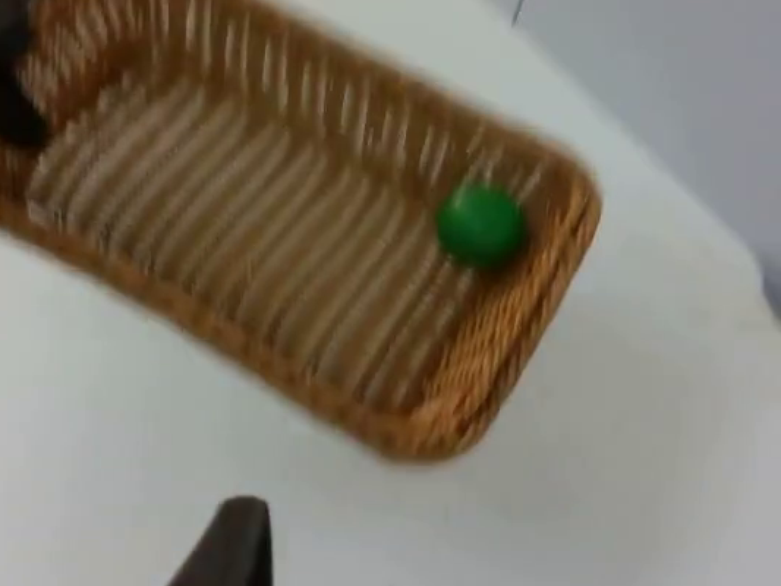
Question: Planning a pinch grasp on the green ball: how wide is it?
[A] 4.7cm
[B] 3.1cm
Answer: [A]

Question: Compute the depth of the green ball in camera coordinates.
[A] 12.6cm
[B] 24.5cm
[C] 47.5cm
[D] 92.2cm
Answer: [C]

